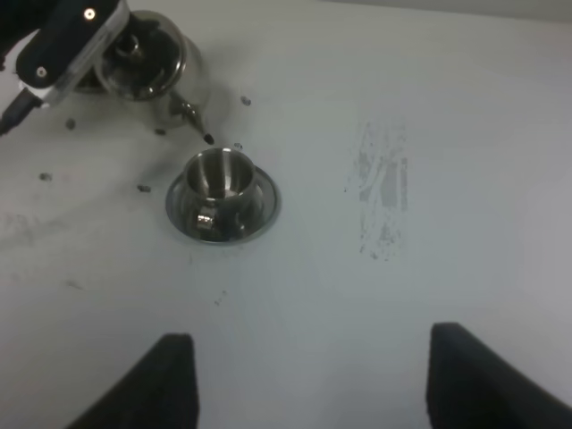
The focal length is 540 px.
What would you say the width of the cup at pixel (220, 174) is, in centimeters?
Close to 5.3 cm.
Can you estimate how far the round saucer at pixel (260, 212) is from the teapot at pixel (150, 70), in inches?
Just about 5.6 in.
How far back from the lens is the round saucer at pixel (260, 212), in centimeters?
Estimated at 45.2 cm.
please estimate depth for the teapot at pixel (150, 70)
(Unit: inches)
Depth: 15.1 in.
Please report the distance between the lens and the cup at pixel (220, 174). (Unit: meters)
0.455 m or so.
